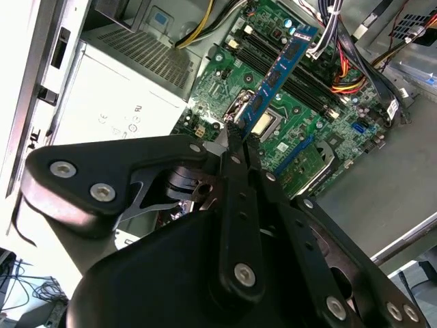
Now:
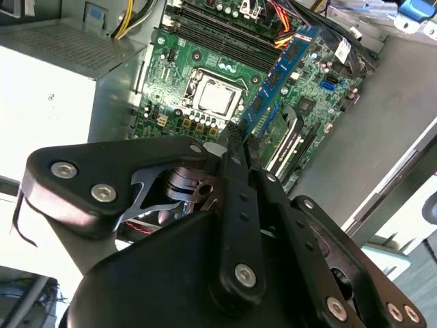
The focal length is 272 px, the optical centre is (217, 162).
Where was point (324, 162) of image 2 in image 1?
[340, 195]
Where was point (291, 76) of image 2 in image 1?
[330, 114]
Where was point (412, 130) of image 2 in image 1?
out of view
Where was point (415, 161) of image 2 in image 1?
out of view
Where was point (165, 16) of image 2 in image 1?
[229, 37]
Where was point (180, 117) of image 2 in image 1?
[217, 130]
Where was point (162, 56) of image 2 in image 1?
[217, 72]
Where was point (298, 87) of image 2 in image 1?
[332, 124]
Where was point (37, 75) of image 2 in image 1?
[132, 86]
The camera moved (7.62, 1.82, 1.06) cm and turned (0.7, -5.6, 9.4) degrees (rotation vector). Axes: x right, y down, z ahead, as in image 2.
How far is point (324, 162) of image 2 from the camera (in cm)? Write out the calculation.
In image 1: (340, 195)
Lens distortion: small
Without the rotation = (340, 195) rotated by (-0.7, 5.6, -9.4) degrees = (378, 176)
Shift in x = 378 - 324 = 54 px
Pixels from centre = 378 - 217 = 161 px
Depth = (focal length · move right - pixels from centre · move ahead) / shift = (272 · 7.62 - 161 · 1.06) / 54 = (2072.64 - 170.66) / 54 = 1901.98 / 54 = 35.2 cm
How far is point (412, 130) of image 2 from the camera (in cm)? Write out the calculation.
In image 1: out of view, so can't triangulate
Depth ≈ 23.5 cm
